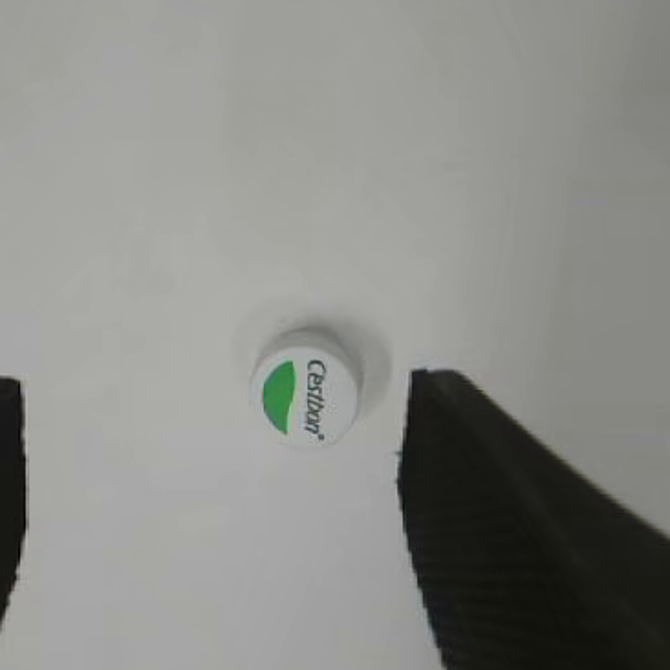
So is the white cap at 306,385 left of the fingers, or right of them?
right
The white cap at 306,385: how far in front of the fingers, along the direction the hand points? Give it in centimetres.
around 10.0 cm
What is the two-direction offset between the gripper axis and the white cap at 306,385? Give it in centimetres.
right by 2.6 cm, down by 5.7 cm
